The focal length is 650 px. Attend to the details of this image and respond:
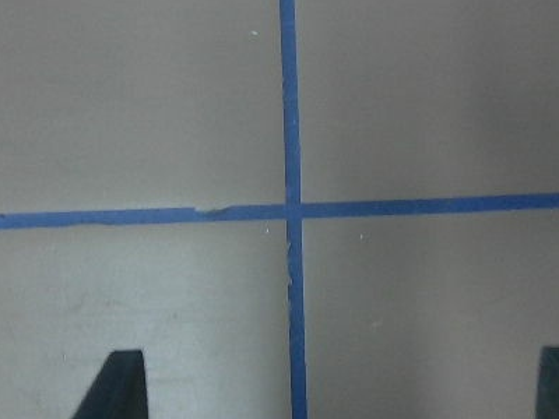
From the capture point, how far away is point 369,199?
0.420 metres

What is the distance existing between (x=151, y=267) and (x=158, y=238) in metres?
0.019

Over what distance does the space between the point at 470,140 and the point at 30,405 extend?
0.330 m

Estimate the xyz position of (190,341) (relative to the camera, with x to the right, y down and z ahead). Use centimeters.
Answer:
(-5.7, 8.5, 42.1)

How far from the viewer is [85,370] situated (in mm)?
422

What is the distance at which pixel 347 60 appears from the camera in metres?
0.421

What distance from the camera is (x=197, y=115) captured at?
42.3 cm

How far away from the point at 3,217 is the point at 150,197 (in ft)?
0.313

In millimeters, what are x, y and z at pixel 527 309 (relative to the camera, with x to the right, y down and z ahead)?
(160, 64, 418)

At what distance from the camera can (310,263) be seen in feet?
1.379

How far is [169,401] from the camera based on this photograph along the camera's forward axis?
16.57 inches

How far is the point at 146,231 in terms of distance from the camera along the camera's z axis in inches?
16.65

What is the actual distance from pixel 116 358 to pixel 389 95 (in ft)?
1.040

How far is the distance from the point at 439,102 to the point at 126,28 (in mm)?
208

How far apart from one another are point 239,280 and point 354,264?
2.93 inches

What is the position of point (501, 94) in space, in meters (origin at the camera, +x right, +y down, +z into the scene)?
(0.143, -0.075, 0.419)

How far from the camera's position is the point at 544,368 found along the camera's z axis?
0.459 feet

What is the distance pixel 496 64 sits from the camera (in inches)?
16.52
